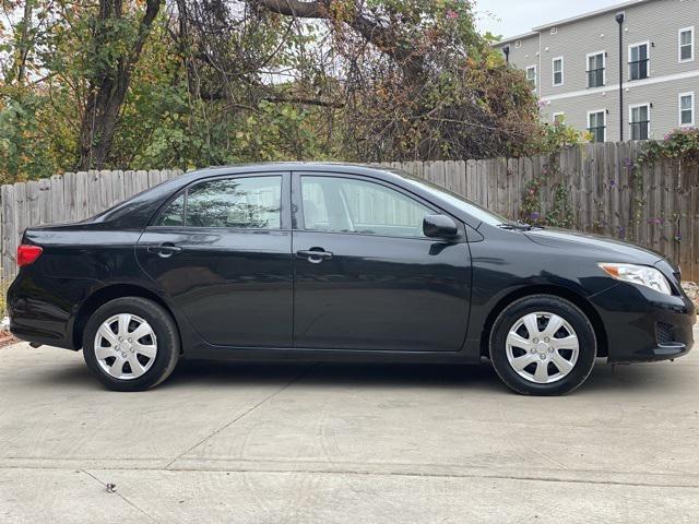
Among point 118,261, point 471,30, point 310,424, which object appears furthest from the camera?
point 471,30

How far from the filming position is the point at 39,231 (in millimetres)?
6113

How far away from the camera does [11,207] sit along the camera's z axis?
35.4 feet

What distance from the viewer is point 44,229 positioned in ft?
20.1

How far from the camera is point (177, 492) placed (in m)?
3.84

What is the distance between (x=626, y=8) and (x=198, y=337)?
33428 millimetres

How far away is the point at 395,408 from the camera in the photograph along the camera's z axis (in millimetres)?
5281

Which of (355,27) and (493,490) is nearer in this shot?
(493,490)

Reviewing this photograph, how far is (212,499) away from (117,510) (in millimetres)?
434

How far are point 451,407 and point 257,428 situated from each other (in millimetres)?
1325

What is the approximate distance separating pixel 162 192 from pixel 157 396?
1.54 metres

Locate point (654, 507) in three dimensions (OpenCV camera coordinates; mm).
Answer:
(1388, 1115, 3588)

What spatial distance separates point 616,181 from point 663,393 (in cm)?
539

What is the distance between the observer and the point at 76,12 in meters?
13.2

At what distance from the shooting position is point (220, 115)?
1278cm

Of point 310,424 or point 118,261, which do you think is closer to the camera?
point 310,424

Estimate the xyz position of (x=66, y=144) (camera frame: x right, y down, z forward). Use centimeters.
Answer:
(-526, -218, 1465)

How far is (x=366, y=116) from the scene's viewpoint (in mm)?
11961

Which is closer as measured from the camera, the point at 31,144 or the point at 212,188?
the point at 212,188

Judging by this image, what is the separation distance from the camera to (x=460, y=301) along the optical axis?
5.52 meters

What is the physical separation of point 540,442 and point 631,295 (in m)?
1.42

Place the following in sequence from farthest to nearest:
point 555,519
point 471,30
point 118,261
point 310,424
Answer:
point 471,30 > point 118,261 > point 310,424 > point 555,519

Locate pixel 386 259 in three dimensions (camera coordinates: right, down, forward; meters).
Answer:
(0.26, -0.02, 5.60)
